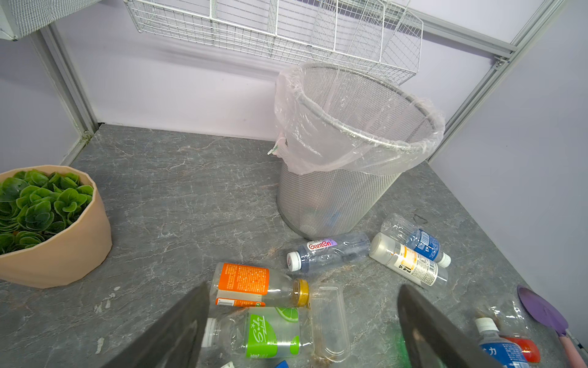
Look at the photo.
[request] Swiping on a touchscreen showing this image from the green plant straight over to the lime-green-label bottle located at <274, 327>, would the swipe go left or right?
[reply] Right
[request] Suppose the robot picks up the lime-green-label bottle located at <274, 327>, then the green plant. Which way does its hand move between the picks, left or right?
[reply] Left
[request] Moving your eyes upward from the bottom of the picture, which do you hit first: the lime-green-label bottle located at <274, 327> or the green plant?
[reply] The lime-green-label bottle
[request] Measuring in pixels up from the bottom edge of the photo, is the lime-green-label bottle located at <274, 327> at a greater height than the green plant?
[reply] No
